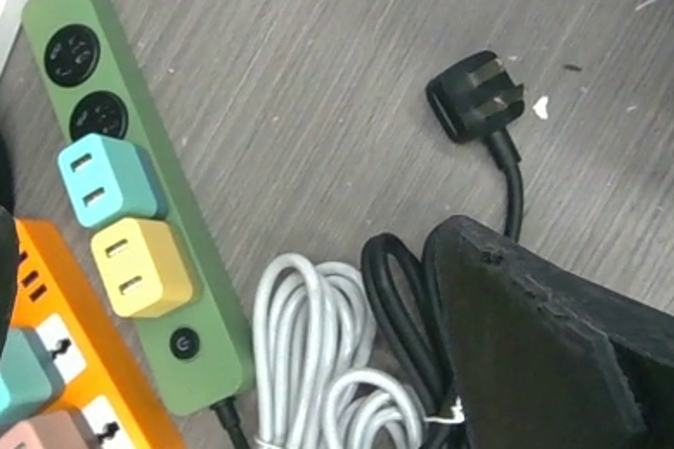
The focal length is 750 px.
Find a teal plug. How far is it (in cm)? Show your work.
Pixel: (106, 174)
Edges: (92, 135), (124, 217)
Span in pixels = sqrt((124 - 92)**2 + (217 - 135)**2) = 88 px
Real span ~ 4.2 cm
Distance = focal length * real span / span in pixels = 750 * 4.2 / 88 = 35.8 cm
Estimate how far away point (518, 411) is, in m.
0.103
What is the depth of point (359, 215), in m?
0.370
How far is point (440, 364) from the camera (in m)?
0.312
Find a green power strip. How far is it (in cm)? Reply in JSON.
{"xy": [198, 337], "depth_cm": 35.9}
